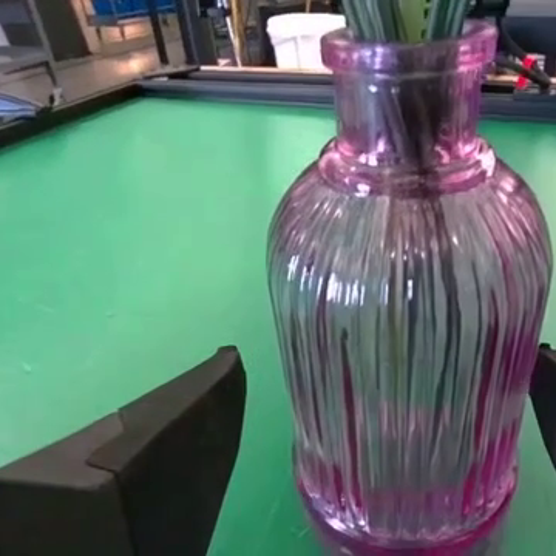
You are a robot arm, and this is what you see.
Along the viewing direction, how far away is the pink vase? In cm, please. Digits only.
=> 8
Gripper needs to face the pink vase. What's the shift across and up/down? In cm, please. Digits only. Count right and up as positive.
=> 0, 3
